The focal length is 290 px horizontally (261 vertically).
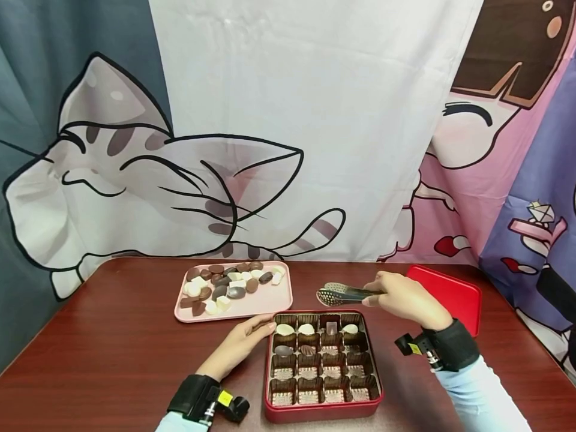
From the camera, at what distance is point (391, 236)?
2.358 feet

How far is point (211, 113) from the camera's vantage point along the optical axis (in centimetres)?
53.6

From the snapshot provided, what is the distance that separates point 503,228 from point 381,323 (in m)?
0.37

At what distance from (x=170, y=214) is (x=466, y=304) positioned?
29.05 inches

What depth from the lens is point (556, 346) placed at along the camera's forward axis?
51.5cm

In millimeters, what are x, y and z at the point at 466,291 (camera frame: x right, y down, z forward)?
(455, 214, 673)

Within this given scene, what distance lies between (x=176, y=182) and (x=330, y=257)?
423 millimetres

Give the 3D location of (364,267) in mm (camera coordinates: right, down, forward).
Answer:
(216, 160, 783)

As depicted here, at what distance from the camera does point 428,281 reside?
705 mm

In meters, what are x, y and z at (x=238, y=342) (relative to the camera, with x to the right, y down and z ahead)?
(-0.081, 0.236, 0.499)

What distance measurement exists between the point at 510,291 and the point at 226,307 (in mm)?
709

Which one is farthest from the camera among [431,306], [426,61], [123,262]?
[123,262]

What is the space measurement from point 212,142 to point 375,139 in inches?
12.46

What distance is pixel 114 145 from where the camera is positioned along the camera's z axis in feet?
1.89

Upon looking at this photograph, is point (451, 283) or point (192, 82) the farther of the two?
point (451, 283)

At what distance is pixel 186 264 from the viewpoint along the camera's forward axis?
0.76 metres

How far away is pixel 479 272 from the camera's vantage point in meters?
0.74

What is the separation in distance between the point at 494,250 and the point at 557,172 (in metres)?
0.23

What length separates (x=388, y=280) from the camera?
1.345 ft

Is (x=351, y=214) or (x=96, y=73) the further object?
(x=351, y=214)

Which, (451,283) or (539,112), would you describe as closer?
(539,112)

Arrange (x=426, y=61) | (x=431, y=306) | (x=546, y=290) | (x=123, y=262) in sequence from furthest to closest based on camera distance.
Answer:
(x=123, y=262)
(x=546, y=290)
(x=426, y=61)
(x=431, y=306)

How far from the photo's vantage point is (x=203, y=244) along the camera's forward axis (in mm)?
748
